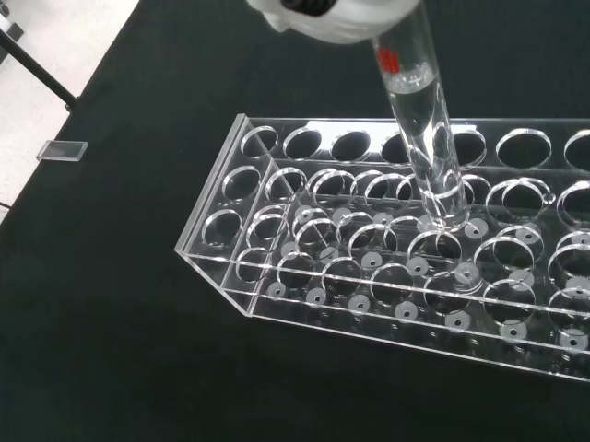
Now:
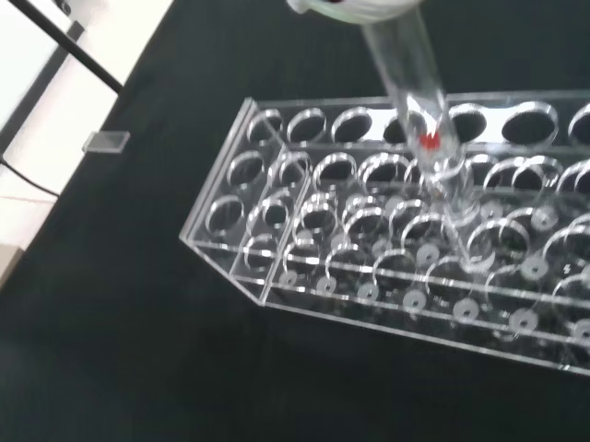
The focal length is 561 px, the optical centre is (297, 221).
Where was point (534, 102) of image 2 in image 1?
[529, 124]
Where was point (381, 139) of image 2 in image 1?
[379, 157]
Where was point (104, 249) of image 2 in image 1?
[74, 260]
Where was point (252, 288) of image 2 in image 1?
[240, 300]
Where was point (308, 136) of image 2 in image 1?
[305, 152]
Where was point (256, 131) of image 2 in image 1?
[249, 146]
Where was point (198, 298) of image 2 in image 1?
[181, 311]
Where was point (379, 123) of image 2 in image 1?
[377, 142]
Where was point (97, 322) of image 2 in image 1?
[70, 337]
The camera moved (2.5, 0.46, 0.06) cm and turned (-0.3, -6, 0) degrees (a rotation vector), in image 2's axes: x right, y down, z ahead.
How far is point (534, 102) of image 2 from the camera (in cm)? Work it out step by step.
Same point in image 1: (529, 124)
Lens distortion: small
Corrected for the turn = (529, 124) rotated by (0.3, 6, 0) degrees = (601, 116)
Parallax in x = 601 − 534 = 67 px
Pixels from centre = 601 − 297 = 304 px
Depth = (focal length × move right − pixels from centre × move ahead) / parallax = (561 × 2.5 − 304 × 0.06) / 67 = (1402.5 − 18.24) / 67 = 1384.26 / 67 = 20.7 cm
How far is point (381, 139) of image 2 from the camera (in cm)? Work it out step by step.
Same point in image 1: (379, 157)
Lens distortion: small
Corrected for the turn = (379, 157) rotated by (0.3, 6, 0) degrees = (440, 153)
Parallax in x = 440 − 381 = 59 px
Pixels from centre = 440 − 297 = 143 px
Depth = (focal length × move right − pixels from centre × move ahead) / parallax = (561 × 2.5 − 143 × 0.06) / 59 = (1402.5 − 8.58) / 59 = 1393.92 / 59 = 23.6 cm
